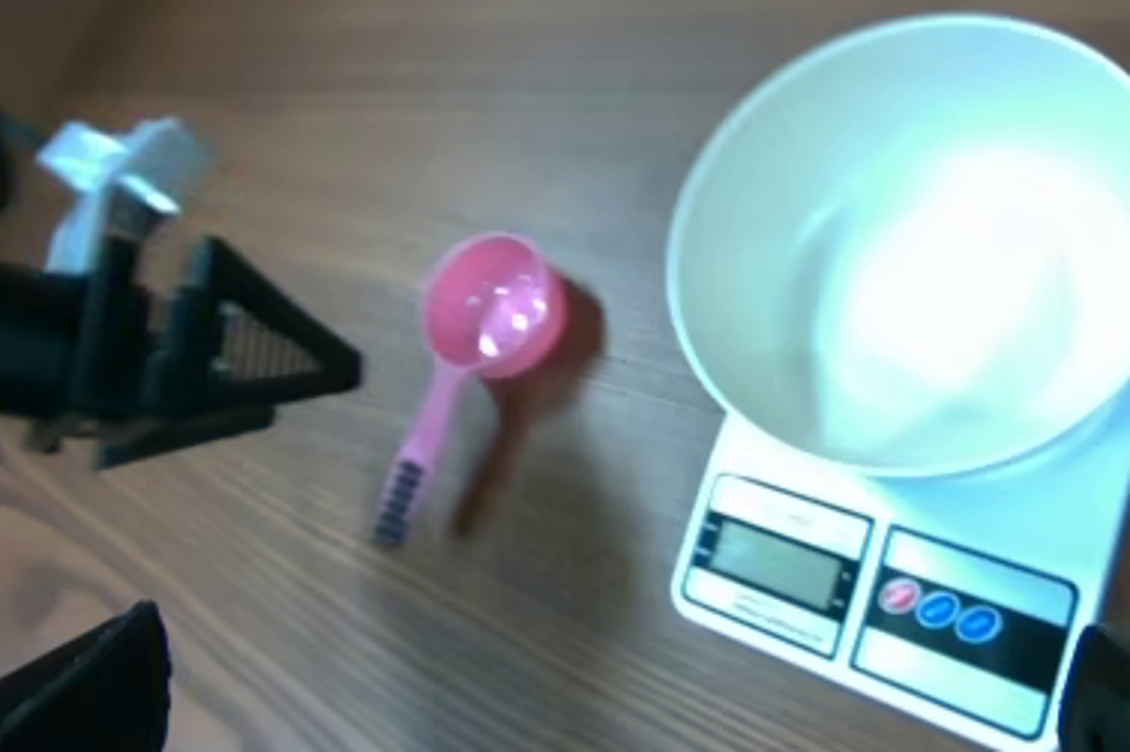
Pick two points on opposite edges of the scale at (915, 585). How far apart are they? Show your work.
Actual size ≈ 15.2 cm
Edges: (720, 435), (1114, 559)
Size in the image = √((1114 − 720)² + (559 − 435)²) = 413 px
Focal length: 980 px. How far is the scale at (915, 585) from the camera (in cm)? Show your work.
Depth = focal length × actual size ÷ size in the image = 980 × 15.2 ÷ 413 = 36.1 cm
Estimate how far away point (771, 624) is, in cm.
37.6
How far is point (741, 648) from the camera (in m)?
0.393
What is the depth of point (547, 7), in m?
0.598
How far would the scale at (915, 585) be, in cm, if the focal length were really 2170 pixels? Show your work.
Depth = focal length × actual size ÷ size in the image = 2170 × 15.2 ÷ 413 = 79.9 cm
